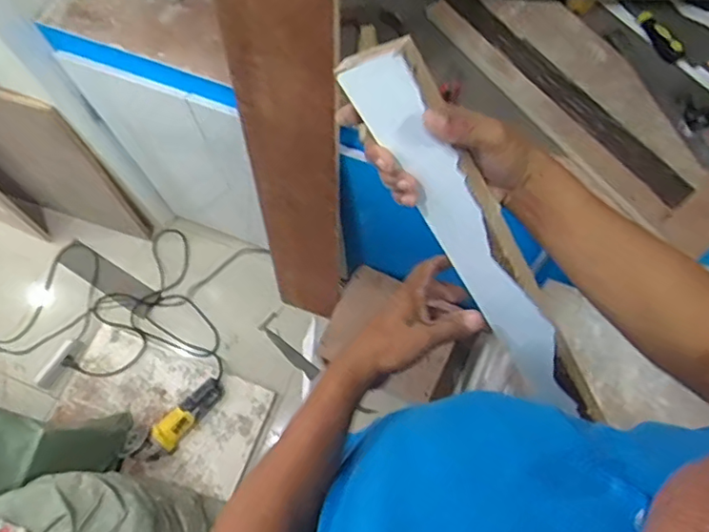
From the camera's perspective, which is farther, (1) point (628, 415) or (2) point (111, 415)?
(2) point (111, 415)

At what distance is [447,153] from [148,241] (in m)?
1.470

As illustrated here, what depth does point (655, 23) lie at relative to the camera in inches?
37.20

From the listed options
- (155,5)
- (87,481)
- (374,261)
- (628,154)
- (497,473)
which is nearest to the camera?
(497,473)

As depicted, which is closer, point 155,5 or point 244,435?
point 155,5

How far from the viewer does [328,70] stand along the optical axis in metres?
0.790

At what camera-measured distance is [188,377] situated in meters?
1.577

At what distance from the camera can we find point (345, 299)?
145.2 cm

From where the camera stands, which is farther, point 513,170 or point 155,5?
point 155,5

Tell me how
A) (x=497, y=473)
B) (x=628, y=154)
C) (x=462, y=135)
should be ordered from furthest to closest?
(x=628, y=154)
(x=462, y=135)
(x=497, y=473)

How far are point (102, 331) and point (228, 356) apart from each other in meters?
0.383

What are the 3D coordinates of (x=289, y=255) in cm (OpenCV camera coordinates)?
(-15.8, -2.6, 132.4)

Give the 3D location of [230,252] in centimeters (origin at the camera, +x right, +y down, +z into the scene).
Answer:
(-38.9, -4.3, 171.3)

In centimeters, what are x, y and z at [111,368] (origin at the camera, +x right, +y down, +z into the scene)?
(-70.6, 29.7, 158.8)

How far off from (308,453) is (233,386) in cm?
115.7

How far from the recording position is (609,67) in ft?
2.997

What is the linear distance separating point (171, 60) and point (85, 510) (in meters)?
0.892

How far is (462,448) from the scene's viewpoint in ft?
1.223

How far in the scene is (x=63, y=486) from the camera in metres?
1.102

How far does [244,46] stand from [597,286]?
0.608 meters

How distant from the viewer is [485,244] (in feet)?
1.577

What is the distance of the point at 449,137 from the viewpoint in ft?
1.297

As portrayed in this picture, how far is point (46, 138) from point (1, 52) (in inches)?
13.34
